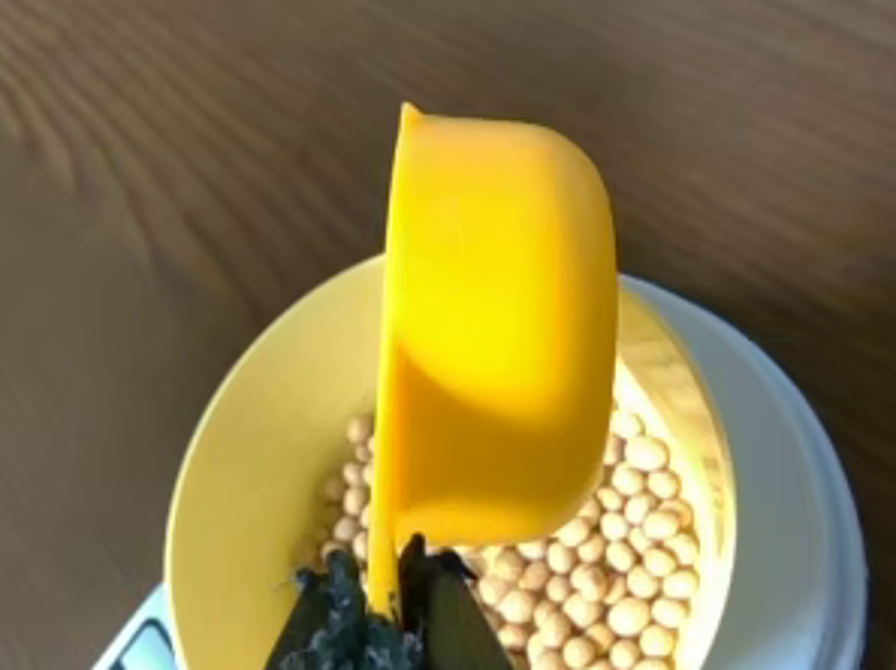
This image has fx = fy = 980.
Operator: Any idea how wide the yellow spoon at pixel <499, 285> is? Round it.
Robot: About 3 cm across.
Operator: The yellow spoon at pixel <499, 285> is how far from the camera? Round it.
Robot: 11 cm.
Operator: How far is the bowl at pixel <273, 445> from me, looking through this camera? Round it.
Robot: The bowl at pixel <273, 445> sits about 23 cm away.
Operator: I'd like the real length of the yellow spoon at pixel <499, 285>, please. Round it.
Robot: 5 cm end to end.
